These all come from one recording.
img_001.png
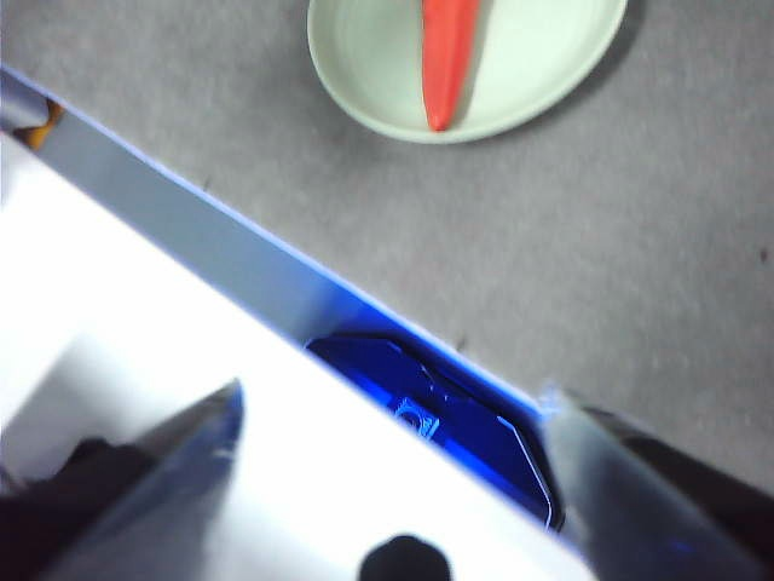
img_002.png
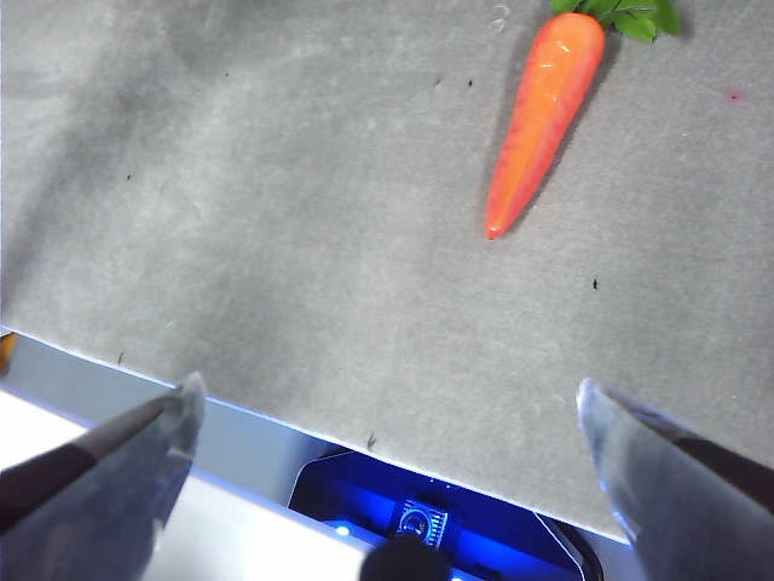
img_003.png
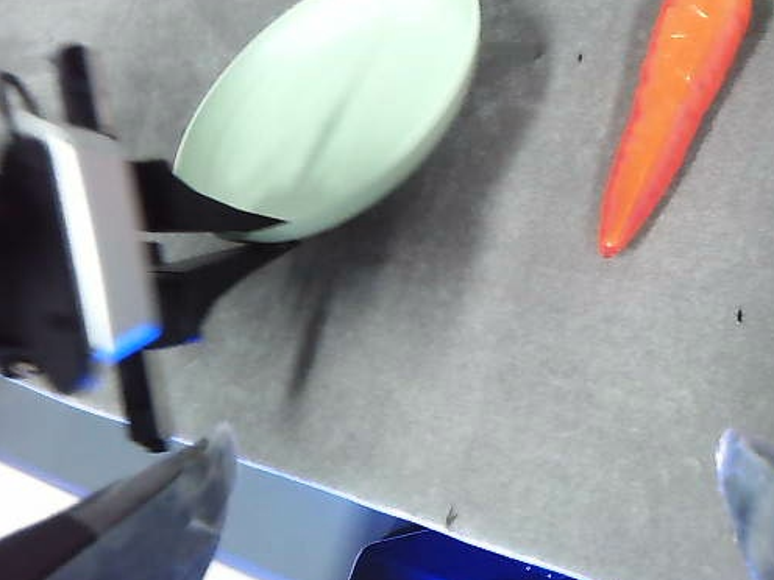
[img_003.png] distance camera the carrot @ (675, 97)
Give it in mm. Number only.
319
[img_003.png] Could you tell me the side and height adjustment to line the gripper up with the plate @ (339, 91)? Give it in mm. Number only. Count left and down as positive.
(83, -45)
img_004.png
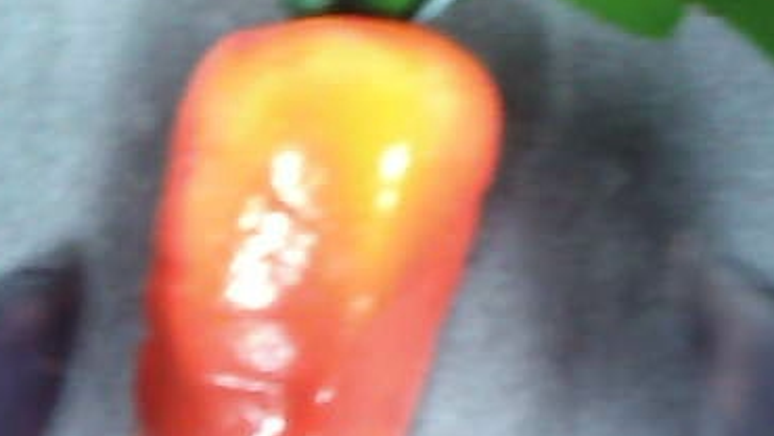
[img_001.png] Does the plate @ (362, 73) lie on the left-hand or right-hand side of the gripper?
left
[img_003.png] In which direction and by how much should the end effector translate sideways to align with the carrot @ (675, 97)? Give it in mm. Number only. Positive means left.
-87
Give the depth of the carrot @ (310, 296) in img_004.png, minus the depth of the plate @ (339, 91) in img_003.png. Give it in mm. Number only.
-305
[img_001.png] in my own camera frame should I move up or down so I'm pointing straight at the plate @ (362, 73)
up
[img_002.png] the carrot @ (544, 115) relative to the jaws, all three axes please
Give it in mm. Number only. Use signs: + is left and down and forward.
(-87, -51, 217)
